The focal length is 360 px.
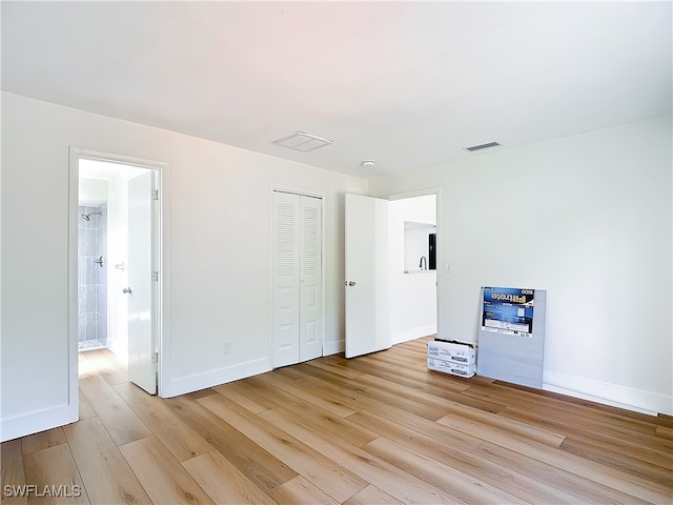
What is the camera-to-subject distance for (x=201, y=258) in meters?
3.54

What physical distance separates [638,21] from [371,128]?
1855 mm

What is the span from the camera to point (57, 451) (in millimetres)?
2373

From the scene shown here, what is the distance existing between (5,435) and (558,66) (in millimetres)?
4319

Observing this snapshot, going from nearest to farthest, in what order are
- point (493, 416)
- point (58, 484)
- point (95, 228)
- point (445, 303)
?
point (58, 484)
point (493, 416)
point (445, 303)
point (95, 228)

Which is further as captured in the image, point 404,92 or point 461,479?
point 404,92

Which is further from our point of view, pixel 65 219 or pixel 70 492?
pixel 65 219

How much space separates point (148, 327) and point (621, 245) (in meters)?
4.30

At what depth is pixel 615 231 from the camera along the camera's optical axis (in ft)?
10.5

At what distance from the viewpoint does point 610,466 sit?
220 cm

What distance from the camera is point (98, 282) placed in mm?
5586

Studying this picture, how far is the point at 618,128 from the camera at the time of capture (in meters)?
3.17

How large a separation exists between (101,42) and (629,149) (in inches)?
156

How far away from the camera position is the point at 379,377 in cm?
392

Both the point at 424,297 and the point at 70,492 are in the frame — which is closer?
the point at 70,492

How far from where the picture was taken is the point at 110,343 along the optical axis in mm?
5141

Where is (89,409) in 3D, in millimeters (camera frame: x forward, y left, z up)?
(3047, 2062, -1314)

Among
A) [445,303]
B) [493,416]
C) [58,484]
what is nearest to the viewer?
[58,484]

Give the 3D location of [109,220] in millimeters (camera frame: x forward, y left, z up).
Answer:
(5152, 3204, 453)

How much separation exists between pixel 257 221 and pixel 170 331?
1.41 meters

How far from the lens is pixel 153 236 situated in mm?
3385

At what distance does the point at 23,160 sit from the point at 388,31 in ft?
8.71

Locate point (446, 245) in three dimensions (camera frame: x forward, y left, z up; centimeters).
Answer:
(434, -131, 8)
